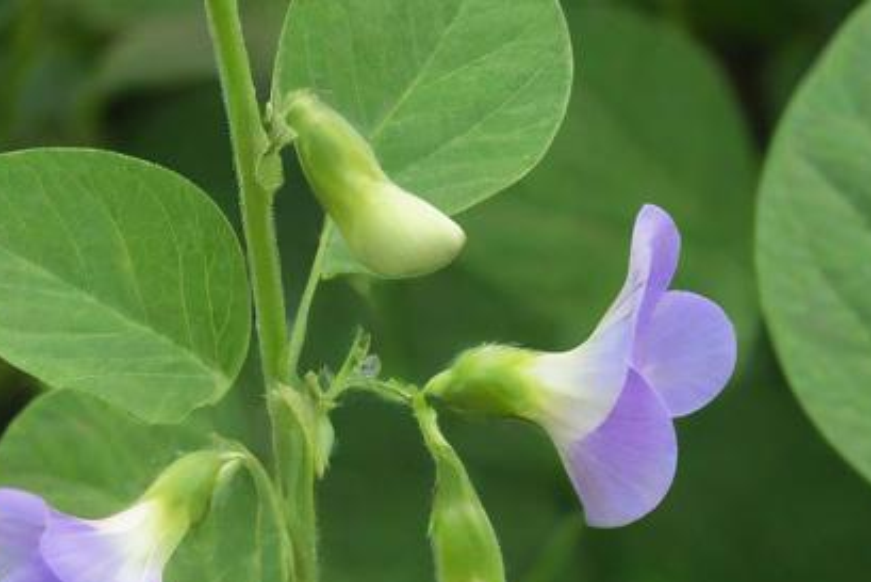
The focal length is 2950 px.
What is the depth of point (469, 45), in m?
0.179
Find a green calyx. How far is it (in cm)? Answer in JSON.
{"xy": [458, 525], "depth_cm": 17.0}
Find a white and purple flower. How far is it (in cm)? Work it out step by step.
Pixel: (612, 380)
Edge pixels: (552, 440), (697, 295)
Size in the image = √((697 - 552)² + (440 - 295)²) = 205 px
Real size ≈ 1.1 cm
Distance from the camera = focal length · real size / size in the image = 2950 · 1.1 / 205 = 15.8 cm
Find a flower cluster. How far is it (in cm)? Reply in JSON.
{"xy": [141, 540], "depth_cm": 16.3}
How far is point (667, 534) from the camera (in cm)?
28.1
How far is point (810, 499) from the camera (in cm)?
28.5
